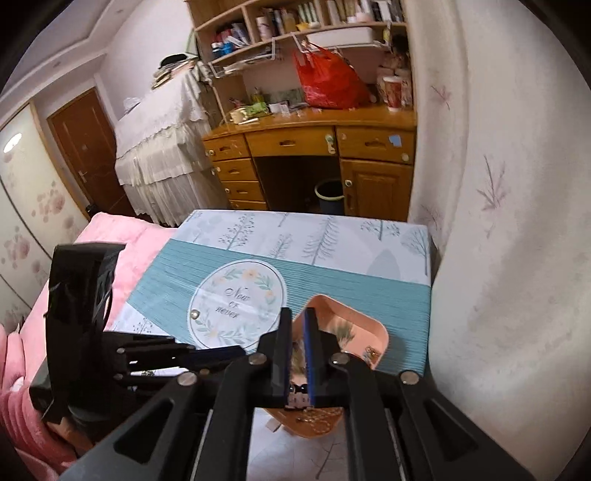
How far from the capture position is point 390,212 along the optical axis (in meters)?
1.028

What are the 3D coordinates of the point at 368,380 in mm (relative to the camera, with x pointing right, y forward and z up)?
(25, 67, -44)

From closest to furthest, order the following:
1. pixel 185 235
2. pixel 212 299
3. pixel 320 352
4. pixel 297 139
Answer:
1. pixel 320 352
2. pixel 212 299
3. pixel 185 235
4. pixel 297 139

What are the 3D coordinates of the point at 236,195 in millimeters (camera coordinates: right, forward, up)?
(-401, 1446, 396)

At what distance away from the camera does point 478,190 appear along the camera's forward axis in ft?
0.476

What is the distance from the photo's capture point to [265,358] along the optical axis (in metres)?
0.083

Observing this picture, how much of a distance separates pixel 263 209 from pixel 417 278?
3.996ft

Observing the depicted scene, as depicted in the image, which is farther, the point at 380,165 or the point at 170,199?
the point at 170,199

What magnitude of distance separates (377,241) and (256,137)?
0.916 m

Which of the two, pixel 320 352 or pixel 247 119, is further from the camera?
pixel 247 119

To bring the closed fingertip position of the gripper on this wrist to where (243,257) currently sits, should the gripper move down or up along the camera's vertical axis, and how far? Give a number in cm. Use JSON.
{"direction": "up", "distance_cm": 3.0}

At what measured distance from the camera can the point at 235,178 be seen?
1331 millimetres

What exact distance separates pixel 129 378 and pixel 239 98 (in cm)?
171.4

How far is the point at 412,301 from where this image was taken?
326 millimetres

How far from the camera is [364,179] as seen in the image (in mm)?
966

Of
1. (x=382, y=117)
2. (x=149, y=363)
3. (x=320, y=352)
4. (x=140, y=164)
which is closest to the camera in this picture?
(x=320, y=352)

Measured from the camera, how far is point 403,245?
405 millimetres

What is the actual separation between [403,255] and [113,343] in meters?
0.443

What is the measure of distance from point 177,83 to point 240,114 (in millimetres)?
588

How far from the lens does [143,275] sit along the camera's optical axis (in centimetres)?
52.2

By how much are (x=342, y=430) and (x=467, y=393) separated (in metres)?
0.163

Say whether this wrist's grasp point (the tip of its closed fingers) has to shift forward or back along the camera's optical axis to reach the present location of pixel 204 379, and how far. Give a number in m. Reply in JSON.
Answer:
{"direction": "back", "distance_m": 0.059}

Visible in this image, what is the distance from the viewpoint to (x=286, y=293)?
0.393m

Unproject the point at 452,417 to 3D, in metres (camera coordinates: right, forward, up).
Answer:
(0.050, 0.045, -0.052)

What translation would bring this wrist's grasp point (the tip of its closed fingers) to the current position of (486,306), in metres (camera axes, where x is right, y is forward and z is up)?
(0.161, 0.010, -0.007)

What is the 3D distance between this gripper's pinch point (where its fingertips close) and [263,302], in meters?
0.272
